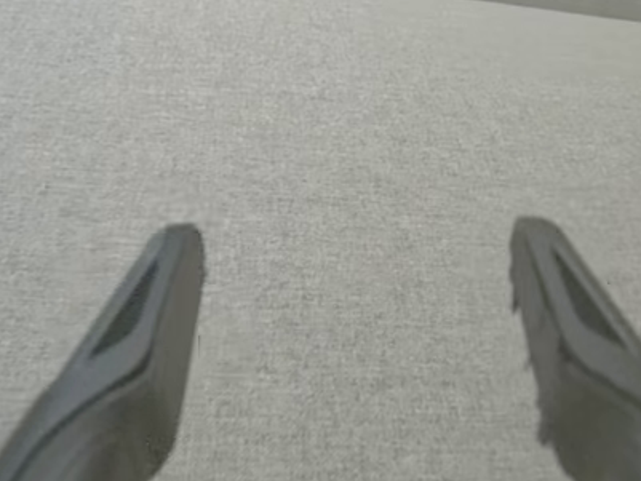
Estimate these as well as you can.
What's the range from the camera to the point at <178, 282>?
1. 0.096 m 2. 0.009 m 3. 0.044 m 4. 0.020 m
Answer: 1
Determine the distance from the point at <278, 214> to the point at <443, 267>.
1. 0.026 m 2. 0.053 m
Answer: 2
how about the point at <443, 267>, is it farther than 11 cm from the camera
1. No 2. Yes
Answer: 2
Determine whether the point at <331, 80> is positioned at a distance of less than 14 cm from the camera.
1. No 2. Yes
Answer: 1
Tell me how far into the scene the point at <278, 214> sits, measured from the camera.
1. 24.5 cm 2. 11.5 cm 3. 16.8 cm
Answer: 1
